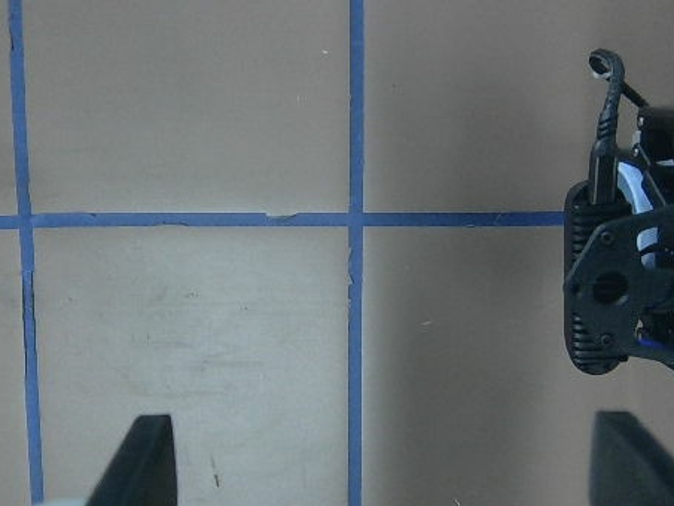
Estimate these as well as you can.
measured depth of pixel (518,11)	18.5 in.
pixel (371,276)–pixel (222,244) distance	4.3 in.
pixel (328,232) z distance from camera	19.3 in.
